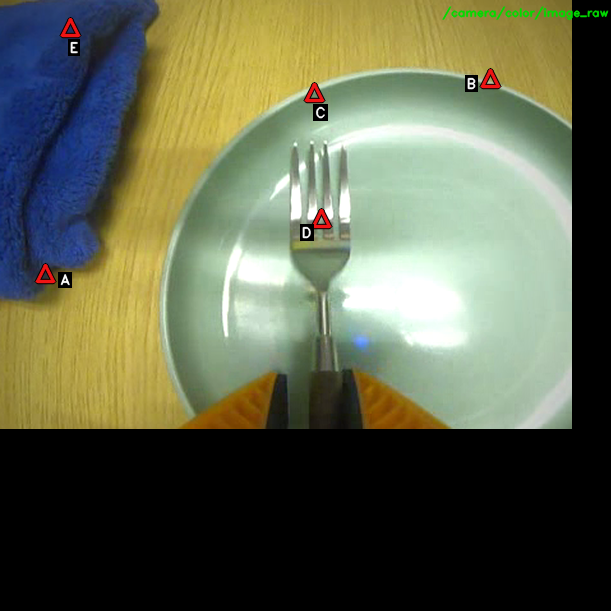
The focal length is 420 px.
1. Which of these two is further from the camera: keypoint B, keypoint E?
keypoint B
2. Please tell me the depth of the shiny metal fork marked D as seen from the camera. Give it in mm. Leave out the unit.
156
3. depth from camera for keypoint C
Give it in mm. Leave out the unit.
155
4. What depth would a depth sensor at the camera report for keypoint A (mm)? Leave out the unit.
149
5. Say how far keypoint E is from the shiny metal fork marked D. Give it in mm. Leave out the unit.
135
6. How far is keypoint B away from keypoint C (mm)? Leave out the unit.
107
